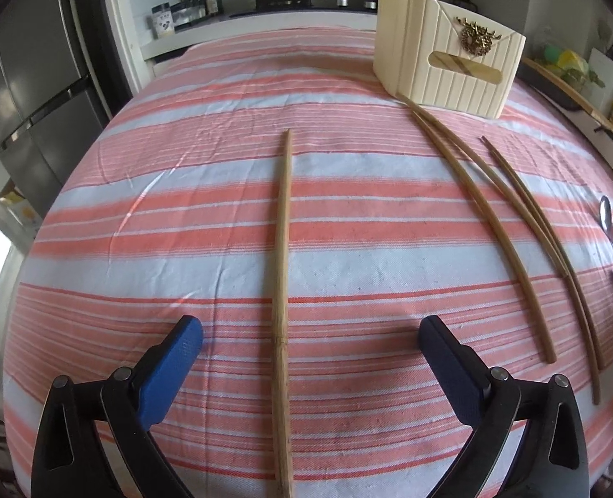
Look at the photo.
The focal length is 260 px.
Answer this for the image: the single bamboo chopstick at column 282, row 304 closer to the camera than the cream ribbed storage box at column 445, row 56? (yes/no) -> Yes.
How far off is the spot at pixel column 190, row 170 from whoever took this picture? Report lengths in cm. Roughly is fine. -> 17cm.
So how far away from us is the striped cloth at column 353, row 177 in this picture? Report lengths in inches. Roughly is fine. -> 6in.
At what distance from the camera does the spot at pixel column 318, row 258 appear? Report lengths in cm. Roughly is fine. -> 13cm.
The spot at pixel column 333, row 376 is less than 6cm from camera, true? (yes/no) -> No.
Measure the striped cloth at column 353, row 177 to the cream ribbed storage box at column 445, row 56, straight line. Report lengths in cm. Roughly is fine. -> 18cm.
